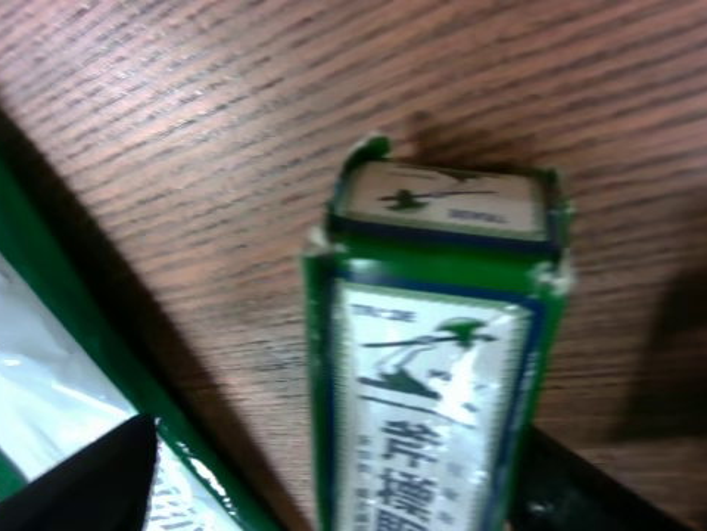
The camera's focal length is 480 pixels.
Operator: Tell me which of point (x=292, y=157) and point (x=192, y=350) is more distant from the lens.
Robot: point (x=192, y=350)
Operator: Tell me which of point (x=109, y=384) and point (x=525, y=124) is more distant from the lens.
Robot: point (x=109, y=384)
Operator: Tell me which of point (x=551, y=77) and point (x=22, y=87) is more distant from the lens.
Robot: point (x=22, y=87)
